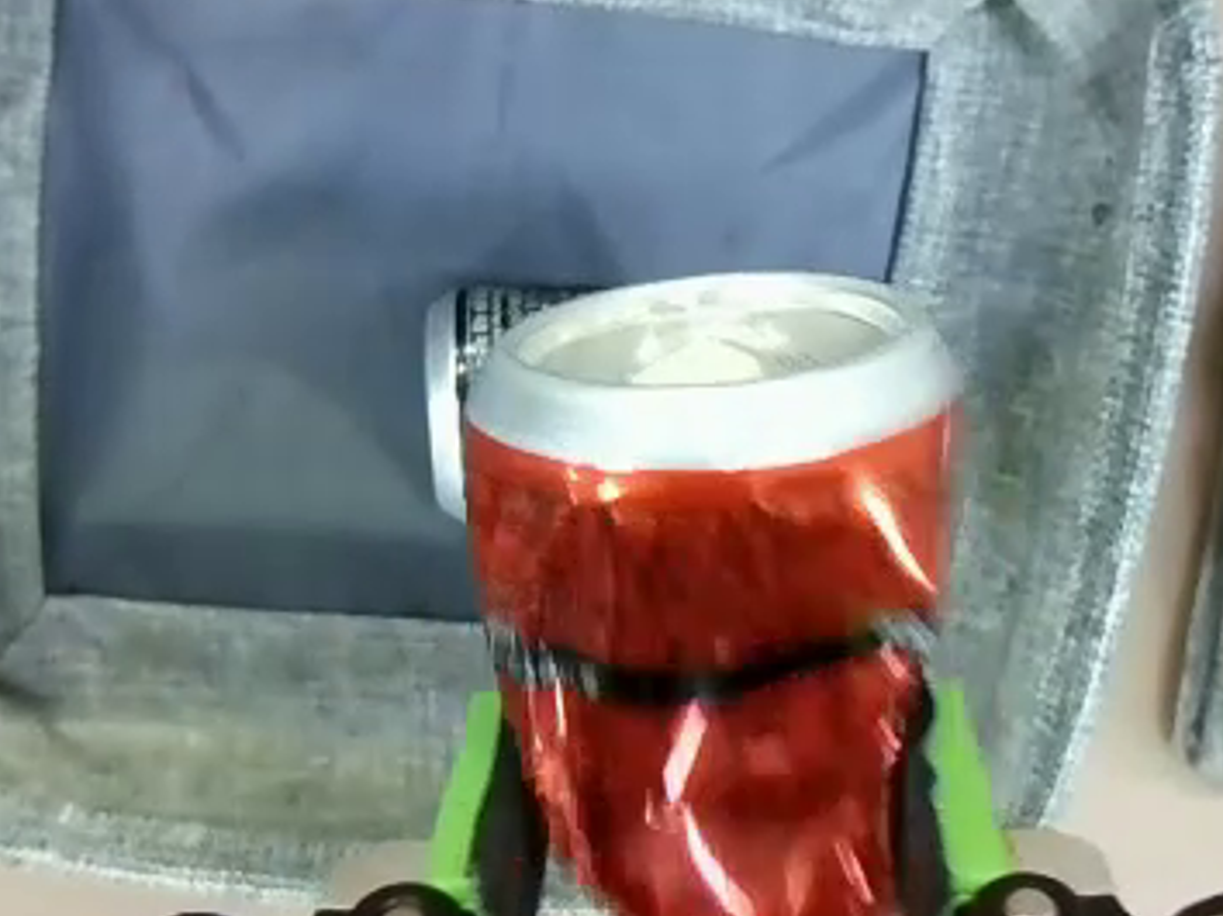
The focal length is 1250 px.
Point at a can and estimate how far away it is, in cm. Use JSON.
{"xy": [709, 589], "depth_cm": 11.6}
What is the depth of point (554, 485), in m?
0.118
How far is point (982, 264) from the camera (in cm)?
29.8
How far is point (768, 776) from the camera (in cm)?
12.1
